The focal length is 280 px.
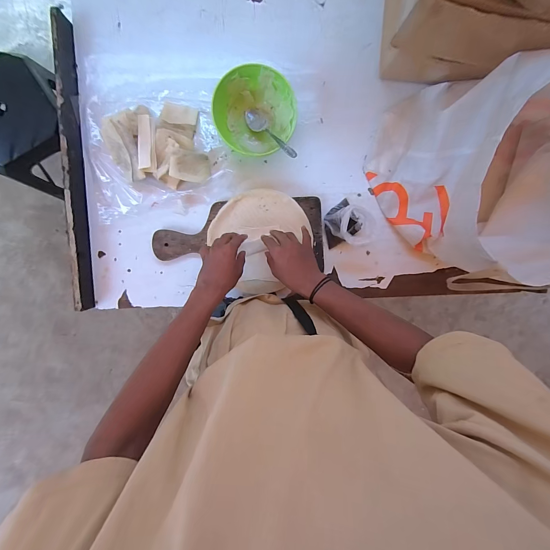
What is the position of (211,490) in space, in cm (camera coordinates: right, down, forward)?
(-4.7, 16.1, 20.8)

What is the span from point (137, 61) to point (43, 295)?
125.1cm

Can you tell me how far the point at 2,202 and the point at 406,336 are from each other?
5.421ft

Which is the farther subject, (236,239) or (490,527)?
(236,239)

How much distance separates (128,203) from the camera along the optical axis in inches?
22.21

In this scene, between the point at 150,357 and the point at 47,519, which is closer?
the point at 47,519

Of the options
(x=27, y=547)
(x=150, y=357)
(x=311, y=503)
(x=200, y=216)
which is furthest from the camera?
(x=200, y=216)

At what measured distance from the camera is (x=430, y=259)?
1.995 ft

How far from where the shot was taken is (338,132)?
58.1 centimetres

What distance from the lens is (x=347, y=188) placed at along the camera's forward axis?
0.60m

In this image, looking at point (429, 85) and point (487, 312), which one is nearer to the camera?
point (429, 85)

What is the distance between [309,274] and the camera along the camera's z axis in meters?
0.47

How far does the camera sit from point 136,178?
54.1cm

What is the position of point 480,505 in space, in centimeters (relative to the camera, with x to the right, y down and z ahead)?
(12.2, 13.7, 16.5)

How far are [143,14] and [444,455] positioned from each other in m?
0.79

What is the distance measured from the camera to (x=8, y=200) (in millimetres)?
1210

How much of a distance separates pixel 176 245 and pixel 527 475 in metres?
0.57

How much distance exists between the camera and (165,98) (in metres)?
0.54

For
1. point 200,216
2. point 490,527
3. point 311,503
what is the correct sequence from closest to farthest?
point 490,527 < point 311,503 < point 200,216

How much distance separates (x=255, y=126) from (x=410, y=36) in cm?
29.0

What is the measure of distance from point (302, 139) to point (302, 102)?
69 mm

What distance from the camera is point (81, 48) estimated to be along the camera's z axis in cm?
52.8

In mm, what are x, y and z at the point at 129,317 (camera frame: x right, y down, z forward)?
(-701, 204, 1342)
